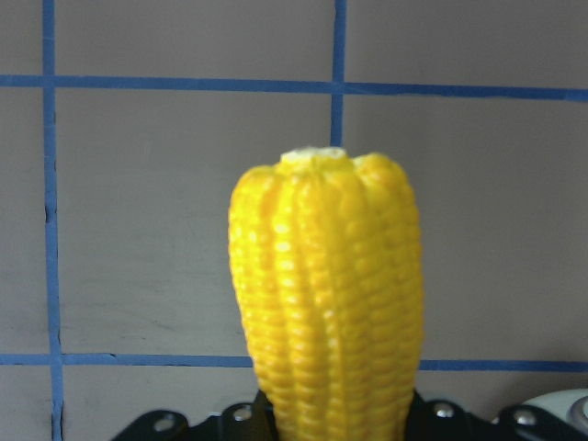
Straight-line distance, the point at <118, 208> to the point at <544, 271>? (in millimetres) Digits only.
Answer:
368
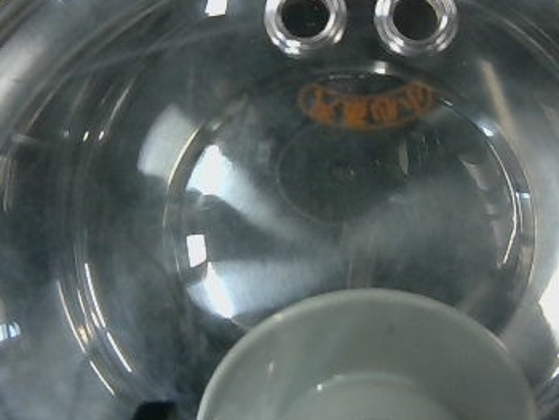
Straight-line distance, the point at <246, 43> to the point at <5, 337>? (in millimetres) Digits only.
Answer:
100
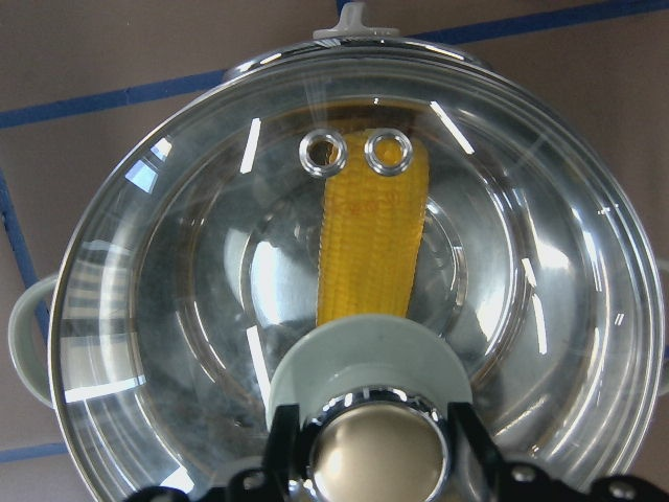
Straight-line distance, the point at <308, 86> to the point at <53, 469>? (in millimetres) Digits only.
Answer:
361
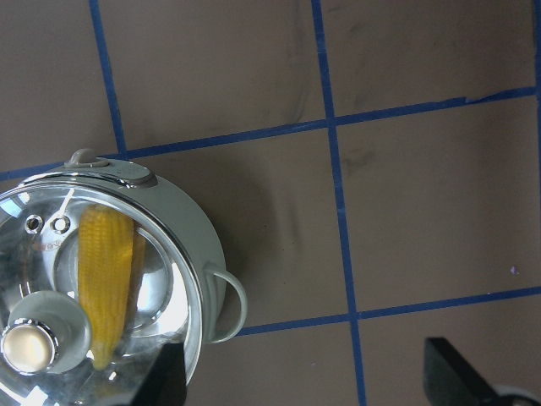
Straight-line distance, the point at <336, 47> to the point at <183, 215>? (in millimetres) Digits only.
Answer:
245
